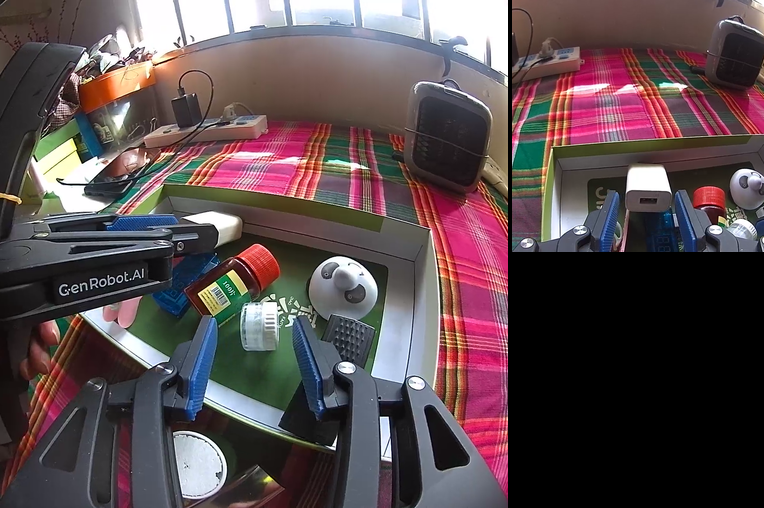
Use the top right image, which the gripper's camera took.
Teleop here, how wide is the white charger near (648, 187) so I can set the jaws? 1.2 inches.
